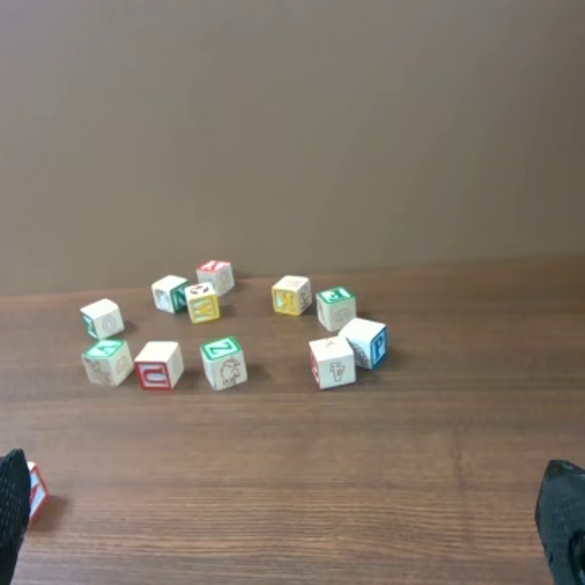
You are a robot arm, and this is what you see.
Which side of the football cube at [363, 332] needs a block so the green-and-white cube at [221, 350] can't slide sideways into it, right or left, from the camera's view?
Answer: Left.
If a robot used the green-and-white cube at [221, 350]'s position as its estimate of where the football cube at [363, 332] is, which way would that estimate be off in the image, left or right?
Answer: Left.
